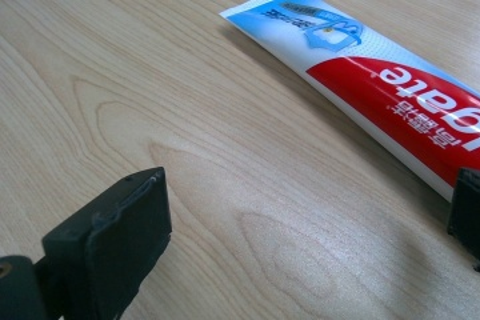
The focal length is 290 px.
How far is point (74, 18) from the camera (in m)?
0.19
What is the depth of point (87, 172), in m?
0.13
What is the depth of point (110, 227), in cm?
6.0
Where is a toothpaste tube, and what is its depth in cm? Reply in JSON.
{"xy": [446, 130], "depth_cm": 10.0}
